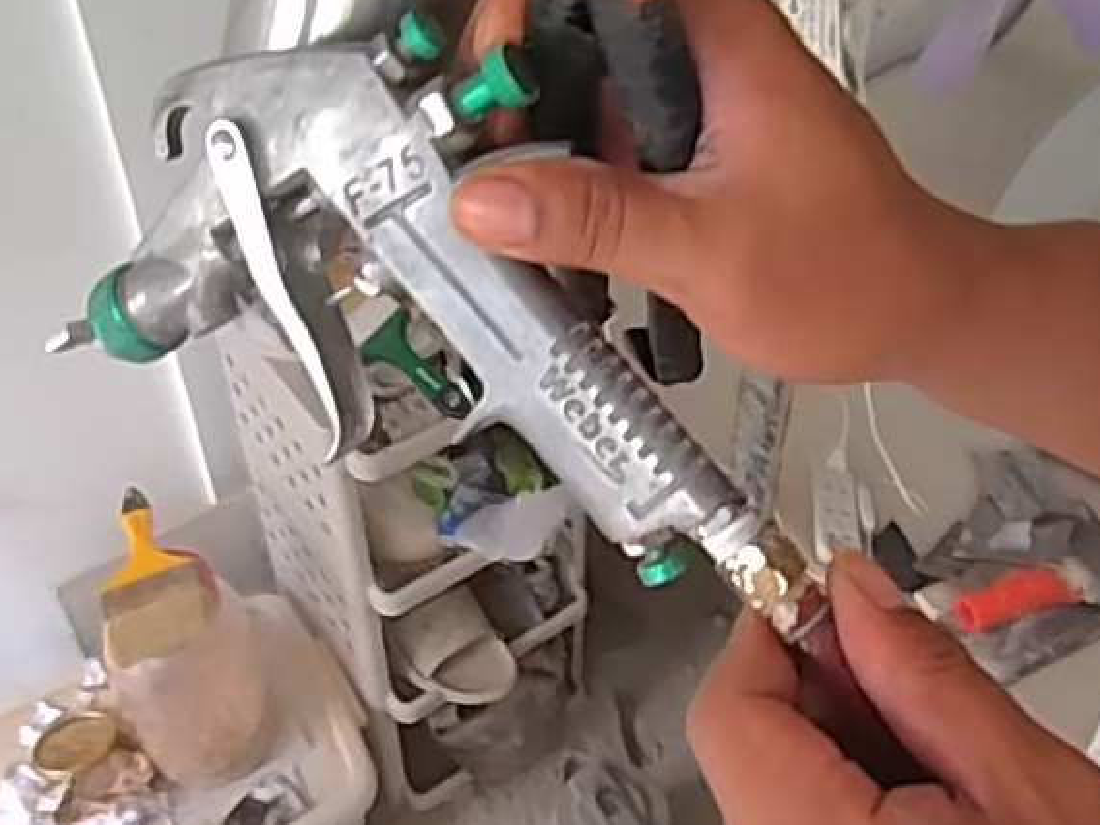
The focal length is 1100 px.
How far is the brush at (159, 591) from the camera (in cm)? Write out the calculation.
Edge pixels: (148, 502), (109, 670)
Real span across the line of sight ≈ 17.3 cm
Apparent span = √((148 − 109)² + (670 − 502)²) = 172 px
Distance = focal length × real span ÷ apparent span = 1100 × 17.3 ÷ 172 = 110.6 cm
